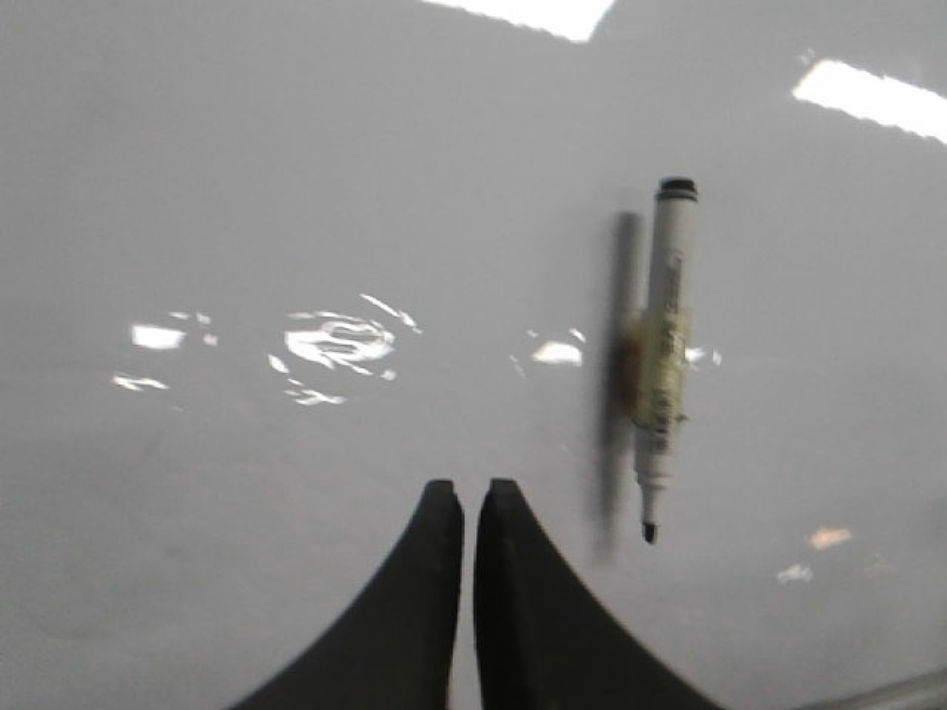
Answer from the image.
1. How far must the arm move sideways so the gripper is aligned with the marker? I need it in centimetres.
7.2 cm right, roughly.
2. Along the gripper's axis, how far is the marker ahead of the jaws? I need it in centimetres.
Roughly 14.9 cm.
